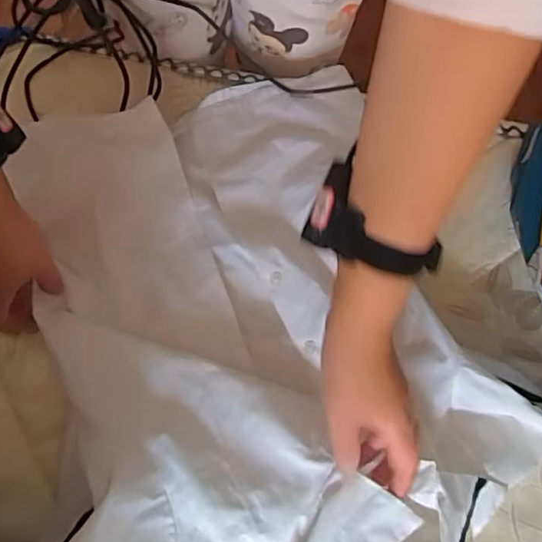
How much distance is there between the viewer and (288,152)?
2.005 feet

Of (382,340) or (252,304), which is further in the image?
(252,304)

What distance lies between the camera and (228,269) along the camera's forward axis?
0.569 meters

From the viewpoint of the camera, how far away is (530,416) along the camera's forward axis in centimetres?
49.7

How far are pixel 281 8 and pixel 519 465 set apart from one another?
501mm

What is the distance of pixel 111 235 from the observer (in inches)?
22.87

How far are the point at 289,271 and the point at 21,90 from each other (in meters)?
0.370

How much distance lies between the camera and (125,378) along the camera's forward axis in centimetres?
52.6

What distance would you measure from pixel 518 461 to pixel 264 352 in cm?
23.1

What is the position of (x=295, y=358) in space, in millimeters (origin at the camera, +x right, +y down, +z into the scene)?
(22, 78, 540)

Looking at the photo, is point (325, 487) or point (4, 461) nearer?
point (325, 487)

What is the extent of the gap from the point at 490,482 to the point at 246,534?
20.0 centimetres

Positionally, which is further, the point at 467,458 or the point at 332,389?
the point at 467,458

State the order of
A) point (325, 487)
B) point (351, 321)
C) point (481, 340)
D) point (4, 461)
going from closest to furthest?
point (351, 321)
point (325, 487)
point (4, 461)
point (481, 340)

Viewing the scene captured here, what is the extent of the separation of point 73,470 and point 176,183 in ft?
0.920

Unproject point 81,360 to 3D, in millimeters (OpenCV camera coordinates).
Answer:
(-171, 79, 531)

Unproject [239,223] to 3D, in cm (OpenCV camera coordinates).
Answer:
(-3.2, -4.9, 57.8)

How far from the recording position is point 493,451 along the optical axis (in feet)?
1.666

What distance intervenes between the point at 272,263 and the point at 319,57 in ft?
0.968

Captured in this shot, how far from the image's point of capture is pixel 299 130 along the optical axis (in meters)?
0.618

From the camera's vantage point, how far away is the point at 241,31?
27.33 inches

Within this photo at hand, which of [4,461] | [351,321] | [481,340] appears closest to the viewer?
[351,321]

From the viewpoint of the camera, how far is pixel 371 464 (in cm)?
48.2
